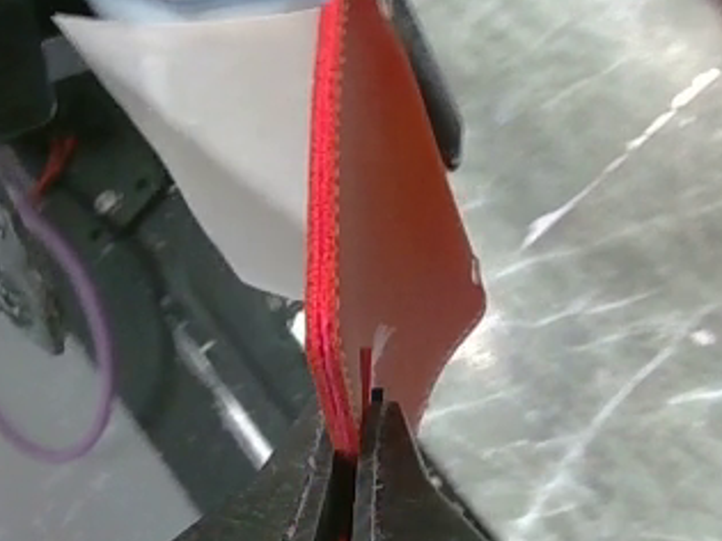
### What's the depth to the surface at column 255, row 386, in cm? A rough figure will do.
47 cm

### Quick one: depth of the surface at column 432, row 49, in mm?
446 mm

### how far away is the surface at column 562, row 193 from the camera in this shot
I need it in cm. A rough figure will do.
42 cm

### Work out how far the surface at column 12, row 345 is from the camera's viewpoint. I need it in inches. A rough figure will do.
21 in

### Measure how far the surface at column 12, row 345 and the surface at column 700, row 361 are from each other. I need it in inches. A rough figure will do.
15 in

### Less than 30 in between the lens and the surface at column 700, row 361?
yep

